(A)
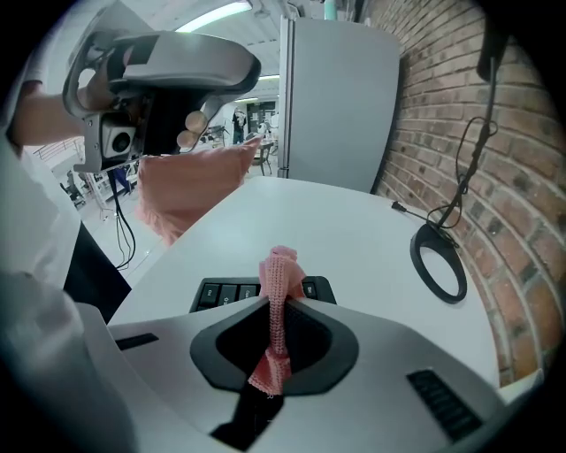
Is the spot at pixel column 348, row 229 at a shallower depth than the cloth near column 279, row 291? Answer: no
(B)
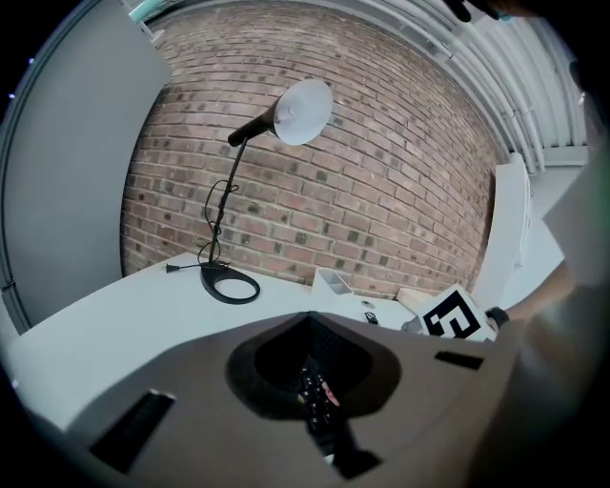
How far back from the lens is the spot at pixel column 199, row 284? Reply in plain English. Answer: About 32.1 cm from the camera.
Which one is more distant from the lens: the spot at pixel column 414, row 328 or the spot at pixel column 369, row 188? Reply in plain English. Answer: the spot at pixel column 369, row 188
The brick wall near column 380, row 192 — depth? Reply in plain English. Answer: About 51.8 cm.
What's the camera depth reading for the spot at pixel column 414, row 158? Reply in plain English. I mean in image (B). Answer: Somewhere near 50.6 cm.
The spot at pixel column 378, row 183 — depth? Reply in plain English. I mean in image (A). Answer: 67.9 cm from the camera.
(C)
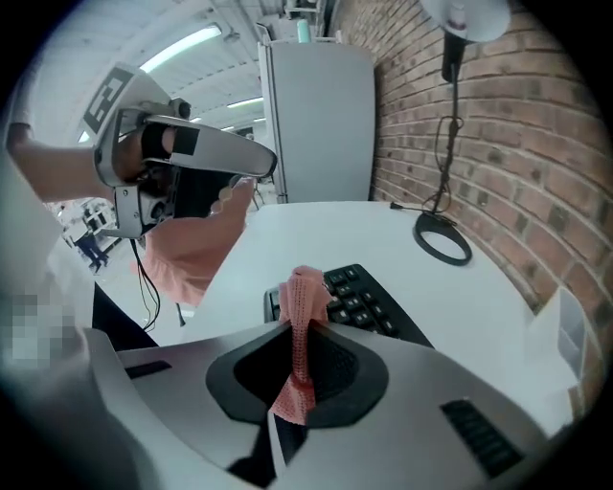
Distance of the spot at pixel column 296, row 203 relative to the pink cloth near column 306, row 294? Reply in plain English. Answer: roughly 41.4 cm
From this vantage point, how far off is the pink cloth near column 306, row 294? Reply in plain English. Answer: Roughly 9.9 cm from the viewpoint.
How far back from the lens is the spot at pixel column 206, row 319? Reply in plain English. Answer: Close to 15.9 cm.
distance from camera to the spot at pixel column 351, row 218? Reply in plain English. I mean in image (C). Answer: Approximately 36.0 cm.
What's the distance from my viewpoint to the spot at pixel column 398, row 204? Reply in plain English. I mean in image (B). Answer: That's 53.7 cm.
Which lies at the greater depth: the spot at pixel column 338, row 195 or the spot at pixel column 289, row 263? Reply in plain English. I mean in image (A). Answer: The spot at pixel column 338, row 195, it's more distant.
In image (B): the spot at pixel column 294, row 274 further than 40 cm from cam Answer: yes
